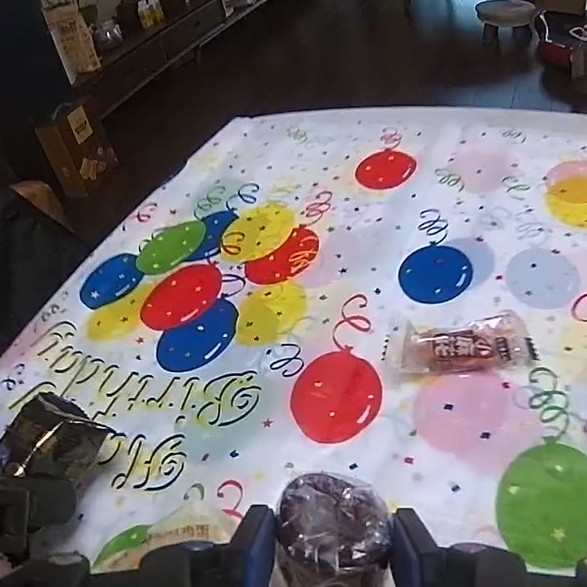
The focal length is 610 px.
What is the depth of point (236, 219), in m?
0.367
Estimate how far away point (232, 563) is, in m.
0.101
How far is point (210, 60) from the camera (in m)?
2.698
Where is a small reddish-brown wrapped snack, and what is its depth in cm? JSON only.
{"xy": [465, 346], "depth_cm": 25.3}
